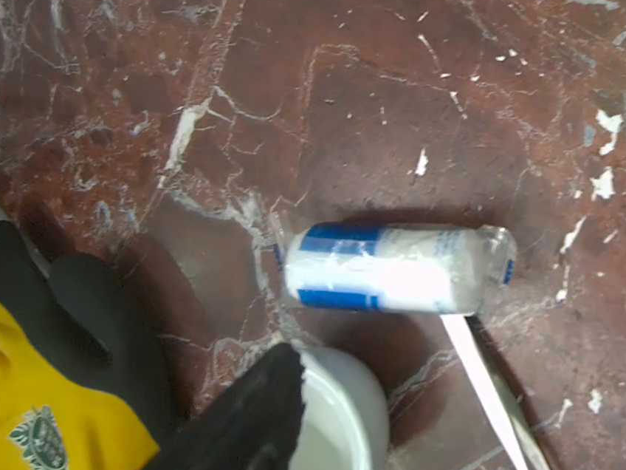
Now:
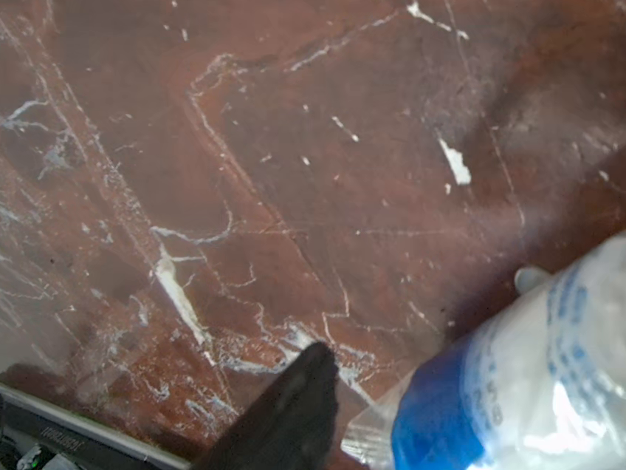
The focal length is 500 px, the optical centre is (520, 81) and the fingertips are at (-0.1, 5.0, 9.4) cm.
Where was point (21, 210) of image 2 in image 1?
[121, 15]
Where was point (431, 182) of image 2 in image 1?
[404, 164]
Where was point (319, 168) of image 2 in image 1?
[352, 123]
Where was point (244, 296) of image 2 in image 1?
[236, 158]
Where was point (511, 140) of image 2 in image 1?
[453, 169]
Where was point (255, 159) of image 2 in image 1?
[322, 97]
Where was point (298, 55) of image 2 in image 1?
[389, 72]
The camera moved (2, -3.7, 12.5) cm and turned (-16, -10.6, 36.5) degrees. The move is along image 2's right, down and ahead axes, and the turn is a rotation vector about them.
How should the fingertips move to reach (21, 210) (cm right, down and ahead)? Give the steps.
Same point in image 1: (121, 15)
Lens distortion: small
Corrected for the turn = (121, 15) rotated by (16, 10.6, -36.5) degrees = (241, 95)
Parallax in x = 241 − 21 = 220 px
Pixels from centre = 241 − 520 = -279 px
Depth = (focal length × move right − pixels from centre × move ahead) ÷ parallax = (500 × 2 − (-279) × 12.5) ÷ 220 = (1000 − (-3487.5)) ÷ 220 = 4487.5 ÷ 220 = 20.4 cm
Right of the camera ≈ -20.4 cm
Down from the camera ≈ 4.9 cm
Offset = (right, down, depth) − fingertips = (-20.4, 4.9, 20.4) − (-0.1, 5.0, 9.4) = (-20.3, -0.1, 11.0) cm
Between the fingers? no
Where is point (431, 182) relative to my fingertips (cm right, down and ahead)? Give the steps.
Same point in image 1: (404, 164)
Lens distortion: small
Corrected for the turn = (404, 164) rotated by (16, 10.6, -36.5) degrees = (521, 55)
Parallax in y = 55 − 182 = -127 px
Pixels from centre = 55 − 81 = -26 px
Depth = (focal length × move down − pixels from centre × move ahead) ÷ parallax = (500 × (-3.7) − (-26) × 12.5) ÷ (-127) = (-1850 − (-325)) ÷ (-127) = -1525 ÷ (-127) = 12.0 cm
Right of the camera = (x − centre x) × depth ÷ focal length = (431 − 520) × 12.0 ÷ 500 = -2.1 cm
Down from the camera = (y − centre y) × depth ÷ focal length = (182 − 81) × 12.0 ÷ 500 = 2.4 cm
Offset = (right, down, depth) − fingertips = (-2.1, 2.4, 12.0) − (-0.1, 5.0, 9.4) = (-2.0, -2.6, 2.6) cm
Between the fingers? no
